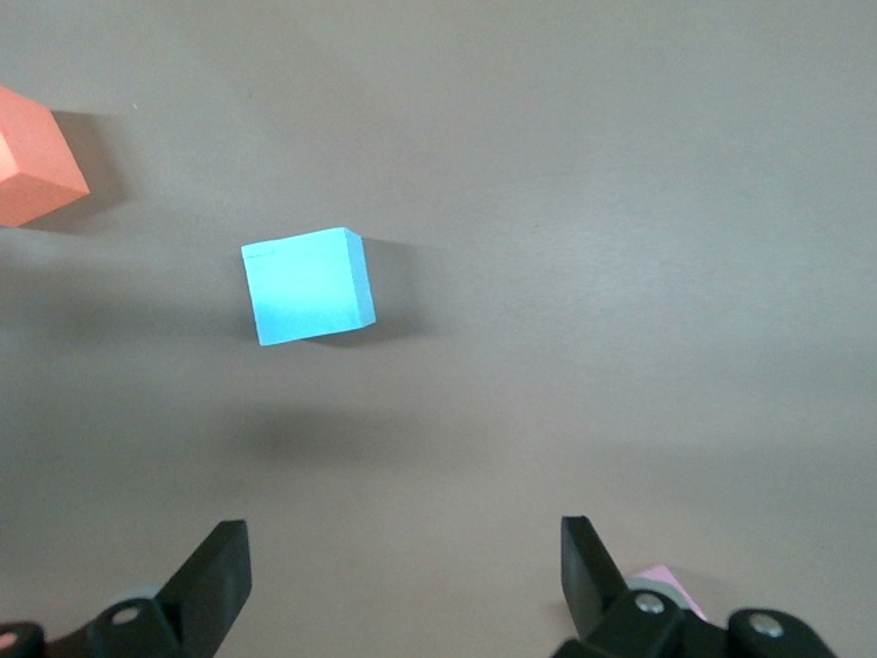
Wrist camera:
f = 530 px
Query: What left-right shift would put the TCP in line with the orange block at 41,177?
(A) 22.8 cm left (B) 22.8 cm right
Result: A
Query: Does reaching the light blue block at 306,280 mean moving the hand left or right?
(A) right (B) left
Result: B
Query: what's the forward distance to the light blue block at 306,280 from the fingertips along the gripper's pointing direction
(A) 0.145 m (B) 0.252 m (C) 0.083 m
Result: A
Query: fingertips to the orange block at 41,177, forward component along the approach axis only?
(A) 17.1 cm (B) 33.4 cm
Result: A
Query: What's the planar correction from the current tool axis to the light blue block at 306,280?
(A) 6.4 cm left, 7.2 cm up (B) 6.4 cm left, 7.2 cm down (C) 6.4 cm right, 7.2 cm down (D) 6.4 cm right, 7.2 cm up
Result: A
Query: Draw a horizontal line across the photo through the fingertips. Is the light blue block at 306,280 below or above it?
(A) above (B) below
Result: A
